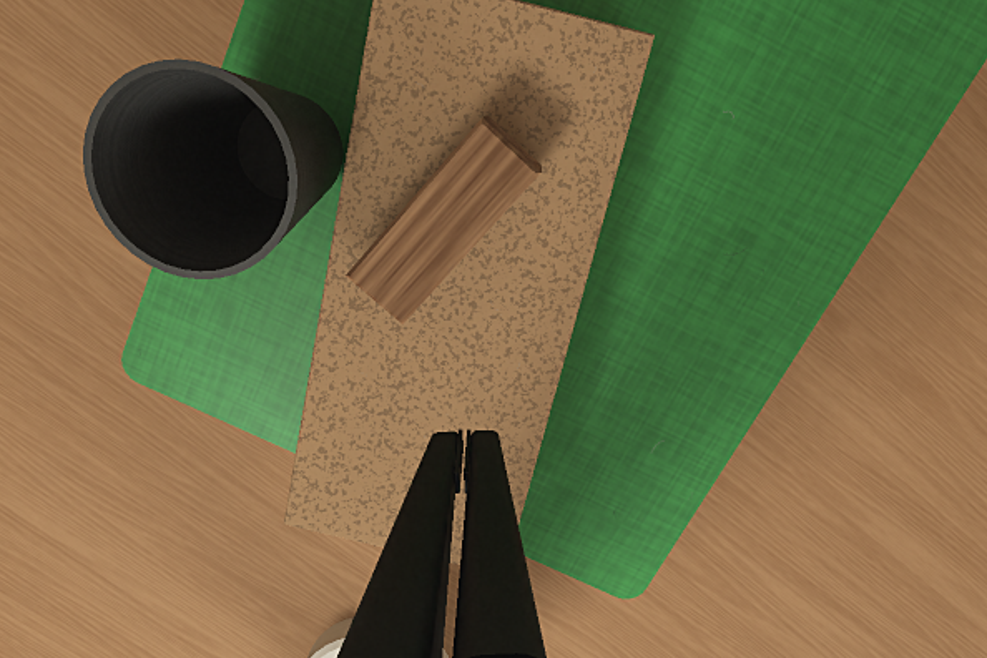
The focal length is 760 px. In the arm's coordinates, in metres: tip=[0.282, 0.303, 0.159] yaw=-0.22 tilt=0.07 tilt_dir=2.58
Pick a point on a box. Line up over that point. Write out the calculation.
Box: at (504, 283)
Where the gripper would land: (501, 282)
Error right in the image ≈ 0.001 m
Error up in the image ≈ 0.000 m
Image right, in the arm's axes = (cos(yaw), sin(yaw)) = (cos(-0.22), sin(-0.22)) = (0.976, -0.218)
Image up, in the arm's axes = (-sin(yaw), cos(yaw)) = (0.218, 0.976)
Move = error right × image right + error up × image up = 0.001 × (0.976, -0.218) + 0.000 × (0.218, 0.976) = (0.001, 0.000) m
Goal = tip + move = (0.282, 0.303) + (0.001, 0.000) = (0.283, 0.303) m
Length of the move = √(0.001² + 0.000²) = 0.001 m
Lined up already (within 0.02 m)? 0.001 < 0.02, so yes
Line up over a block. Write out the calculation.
Block: at (446, 220)
Where the gripper would land: (501, 282)
Error right in the image ≈ -0.018 m
Error up in the image ≈ 0.031 m
Image right, in the arm's axes = (cos(yaw), sin(yaw)) = (cos(-0.22), sin(-0.22)) = (0.976, -0.218)
Image up, in the arm's axes = (-sin(yaw), cos(yaw)) = (0.218, 0.976)
Move = error right × image right + error up × image up = -0.018 × (0.976, -0.218) + 0.031 × (0.218, 0.976) = (-0.011, 0.034) m
Goal = tip + move = (0.282, 0.303) + (-0.011, 0.034) = (0.271, 0.337) m
Length of the move = √((-0.011)² + 0.034²) = 0.036 m
Lined up already (within 0.02 m)? 0.036 ≥ 0.02, so no
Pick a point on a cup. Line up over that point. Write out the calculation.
Cup: at (205, 165)
Where the gripper would land: (501, 282)
Error right in the image ≈ -0.132 m
Error up in the image ≈ 0.047 m
Image right, in the arm's axes = (cos(yaw), sin(yaw)) = (cos(-0.22), sin(-0.22)) = (0.976, -0.218)
Image up, in the arm's axes = (-sin(yaw), cos(yaw)) = (0.218, 0.976)
Move = error right × image right + error up × image up = -0.132 × (0.976, -0.218) + 0.047 × (0.218, 0.976) = (-0.119, 0.075) m
Goal = tip + move = (0.282, 0.303) + (-0.119, 0.075) = (0.163, 0.378) m
Length of the move = √((-0.119)² + 0.075²) = 0.141 m
Lined up already (within 0.02 m)? 0.141 ≥ 0.02, so no
